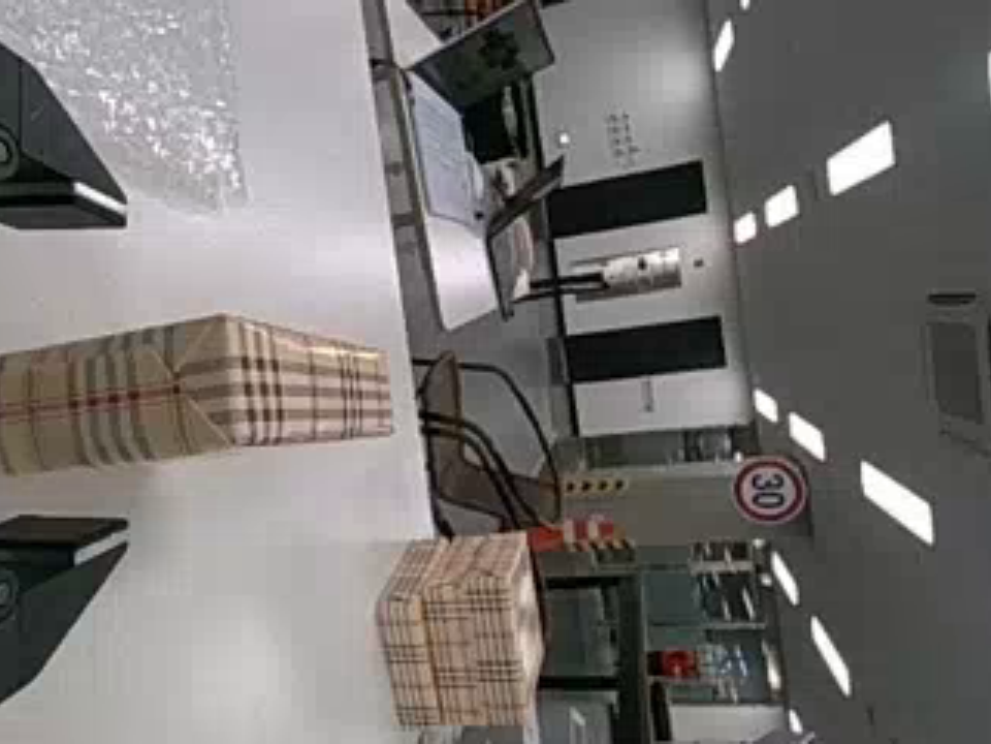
[request] Is the red-rimmed round sign lost if only the right half of the frame is kept?
[reply] no
[request] If the ratio of the length of the red-rimmed round sign to the length of the plaid box at pixel (x=212, y=382) were reported as less than 1, would that be an error?
[reply] yes
[request] Panning which way, left or right, would be a mistake if you want the red-rimmed round sign centred in the shot?
[reply] left
[request] When resizing the outline of the red-rimmed round sign to match the plaid box at pixel (x=212, y=382), would a scale factor below 1 be an error?
[reply] no
